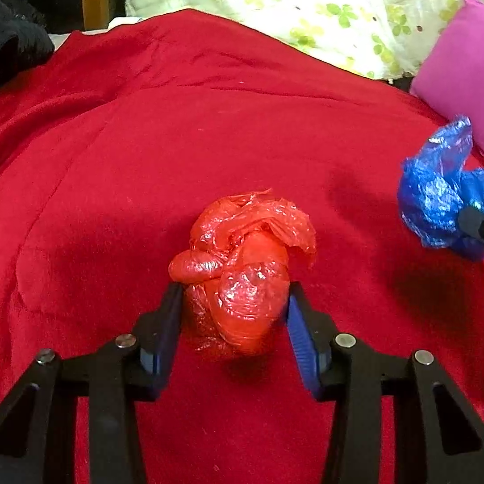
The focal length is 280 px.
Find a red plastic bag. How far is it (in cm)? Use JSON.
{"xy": [233, 270], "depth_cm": 10.5}
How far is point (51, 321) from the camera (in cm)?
14.4
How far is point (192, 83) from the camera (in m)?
0.386
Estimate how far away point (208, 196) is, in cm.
22.9
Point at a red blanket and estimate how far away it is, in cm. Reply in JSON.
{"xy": [27, 229], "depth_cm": 18.8}
